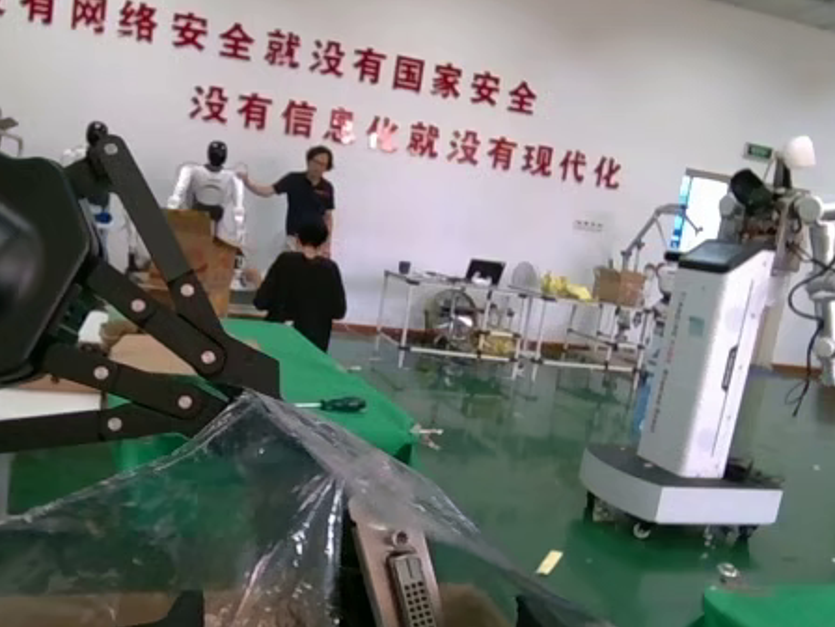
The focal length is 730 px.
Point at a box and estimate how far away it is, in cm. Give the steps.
Position in the image: (617, 286)
Endpoints: (595, 284), (642, 289)
Size in the image = sqrt((642 - 595)^2 + (289 - 284)^2) = 47 px
Real size: about 34.8 cm
Distance = focal length * real size / size in the image = 730 * 34.8 / 47 = 540.5 cm
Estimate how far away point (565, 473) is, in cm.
356.6
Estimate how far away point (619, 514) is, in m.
3.036
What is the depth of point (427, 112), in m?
5.803
